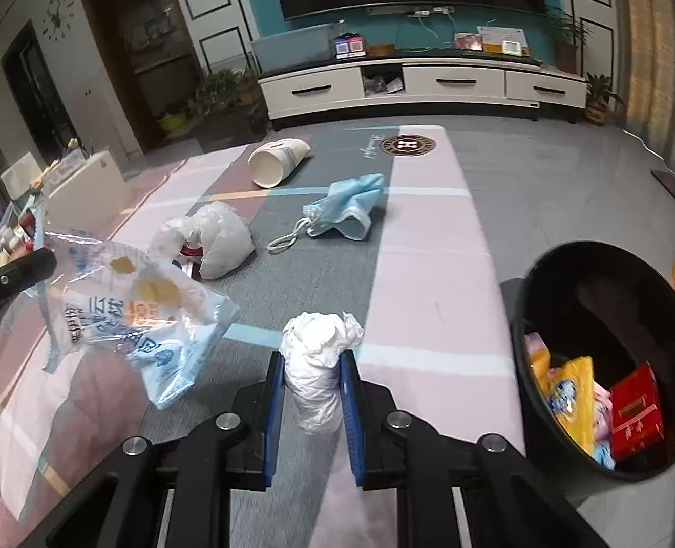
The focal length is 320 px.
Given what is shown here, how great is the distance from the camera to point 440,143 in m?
0.425

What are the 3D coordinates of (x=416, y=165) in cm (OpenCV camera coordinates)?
(10.4, -14.2, 38.6)

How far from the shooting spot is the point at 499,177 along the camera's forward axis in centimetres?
109.4

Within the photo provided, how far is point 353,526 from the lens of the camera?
13.3 cm

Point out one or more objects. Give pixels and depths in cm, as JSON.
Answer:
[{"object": "black bin", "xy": [575, 276], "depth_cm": 24.6}]

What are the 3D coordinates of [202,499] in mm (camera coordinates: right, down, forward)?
(-26, 44, 46)

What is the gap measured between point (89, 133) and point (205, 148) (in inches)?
70.46

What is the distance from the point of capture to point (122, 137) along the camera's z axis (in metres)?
2.234

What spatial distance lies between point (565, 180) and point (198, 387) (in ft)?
4.683

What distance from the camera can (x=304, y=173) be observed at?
1.377 ft

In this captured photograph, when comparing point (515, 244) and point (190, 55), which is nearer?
point (515, 244)

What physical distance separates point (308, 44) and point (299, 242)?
1.742 meters

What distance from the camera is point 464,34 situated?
1.416 meters

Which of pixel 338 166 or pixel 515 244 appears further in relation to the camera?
pixel 515 244

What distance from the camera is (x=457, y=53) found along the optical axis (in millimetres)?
1394

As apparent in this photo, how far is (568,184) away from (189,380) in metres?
1.417

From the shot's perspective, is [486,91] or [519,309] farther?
[486,91]

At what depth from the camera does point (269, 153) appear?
37.6 centimetres
